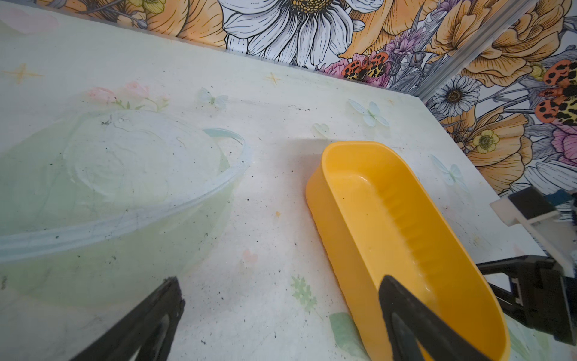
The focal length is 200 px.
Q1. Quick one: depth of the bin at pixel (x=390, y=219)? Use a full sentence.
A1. Along the camera's viewing axis, the bin at pixel (x=390, y=219) is 313 millimetres out.

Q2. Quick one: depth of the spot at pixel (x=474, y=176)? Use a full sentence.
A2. Along the camera's viewing axis, the spot at pixel (x=474, y=176) is 563 millimetres out.

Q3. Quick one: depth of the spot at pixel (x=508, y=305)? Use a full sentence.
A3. Along the camera's viewing axis, the spot at pixel (x=508, y=305) is 246 millimetres out.

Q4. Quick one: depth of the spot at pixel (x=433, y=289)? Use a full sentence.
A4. Along the camera's viewing axis, the spot at pixel (x=433, y=289) is 271 millimetres out.

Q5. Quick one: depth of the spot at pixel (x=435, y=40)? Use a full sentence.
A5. Along the camera's viewing axis, the spot at pixel (x=435, y=40) is 590 millimetres out.

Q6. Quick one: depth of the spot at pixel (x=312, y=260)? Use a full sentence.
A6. Along the camera's viewing axis, the spot at pixel (x=312, y=260) is 231 millimetres out.

